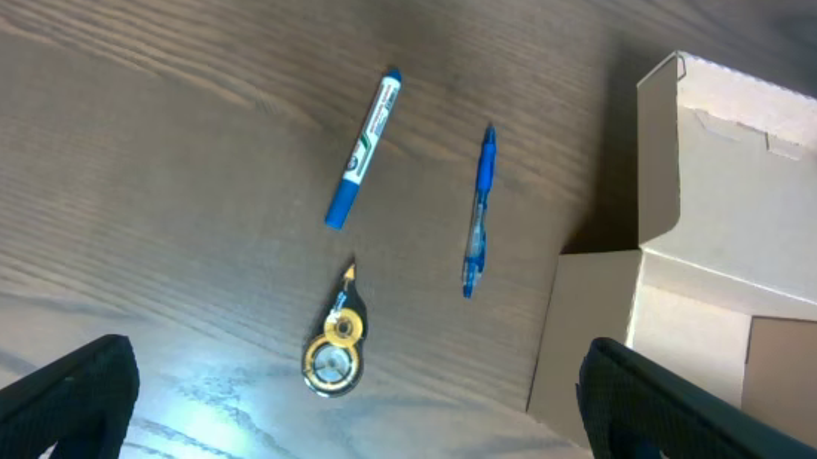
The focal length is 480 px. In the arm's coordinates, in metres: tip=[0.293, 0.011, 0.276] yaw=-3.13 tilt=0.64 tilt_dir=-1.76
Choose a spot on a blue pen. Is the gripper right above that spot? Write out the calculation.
Blue pen: pixel (474, 263)
Where the gripper would land: (298, 297)
Offset right in the image ≈ 0.141 m
Offset up in the image ≈ 0.027 m
Image right, in the arm's axes = (cos(yaw), sin(yaw)) = (cos(-3.13), sin(-3.13)) = (-1.000, -0.012)
Image up, in the arm's axes = (-sin(yaw), cos(yaw)) = (0.012, -1.000)
Move = offset right × image right + offset up × image up = 0.141 × (-1.000, -0.012) + 0.027 × (0.012, -1.000) = (-0.141, -0.029) m
Target = tip + move = (0.293, 0.011) + (-0.141, -0.029) = (0.152, -0.018) m
Length of the move = √((-0.141)² + (-0.029)²) = 0.144 m
Lined up (within 0.02 m)? 0.144 ≥ 0.02, so no
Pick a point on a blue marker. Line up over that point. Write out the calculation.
Blue marker: pixel (391, 82)
Where the gripper would land: (298, 297)
Offset right in the image ≈ 0.071 m
Offset up in the image ≈ 0.174 m
Image right, in the arm's axes = (cos(yaw), sin(yaw)) = (cos(-3.13), sin(-3.13)) = (-1.000, -0.012)
Image up, in the arm's axes = (-sin(yaw), cos(yaw)) = (0.012, -1.000)
Move = offset right × image right + offset up × image up = 0.071 × (-1.000, -0.012) + 0.174 × (0.012, -1.000) = (-0.069, -0.175) m
Target = tip + move = (0.293, 0.011) + (-0.069, -0.175) = (0.224, -0.164) m
Length of the move = √((-0.069)² + (-0.175)²) = 0.188 m
Lined up to begin with (within 0.02 m)? 0.188 ≥ 0.02, so no
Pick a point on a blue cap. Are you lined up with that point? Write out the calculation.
Blue cap: pixel (342, 201)
Where the gripper would land: (298, 297)
Offset right in the image ≈ 0.032 m
Offset up in the image ≈ 0.075 m
Image right, in the arm's axes = (cos(yaw), sin(yaw)) = (cos(-3.13), sin(-3.13)) = (-1.000, -0.012)
Image up, in the arm's axes = (-sin(yaw), cos(yaw)) = (0.012, -1.000)
Move = offset right × image right + offset up × image up = 0.032 × (-1.000, -0.012) + 0.075 × (0.012, -1.000) = (-0.031, -0.075) m
Target = tip + move = (0.293, 0.011) + (-0.031, -0.075) = (0.262, -0.064) m
Length of the move = √((-0.031)² + (-0.075)²) = 0.081 m
Lined up (within 0.02 m)? 0.081 ≥ 0.02, so no
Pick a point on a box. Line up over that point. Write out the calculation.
Box: pixel (725, 265)
Where the gripper would land: (298, 297)
Offset right in the image ≈ 0.275 m
Offset up in the image ≈ 0.025 m
Image right, in the arm's axes = (cos(yaw), sin(yaw)) = (cos(-3.13), sin(-3.13)) = (-1.000, -0.012)
Image up, in the arm's axes = (-sin(yaw), cos(yaw)) = (0.012, -1.000)
Move = offset right × image right + offset up × image up = 0.275 × (-1.000, -0.012) + 0.025 × (0.012, -1.000) = (-0.275, -0.028) m
Target = tip + move = (0.293, 0.011) + (-0.275, -0.028) = (0.018, -0.017) m
Length of the move = √((-0.275)² + (-0.028)²) = 0.276 m
Lined up to begin with (within 0.02 m)? 0.276 ≥ 0.02, so no
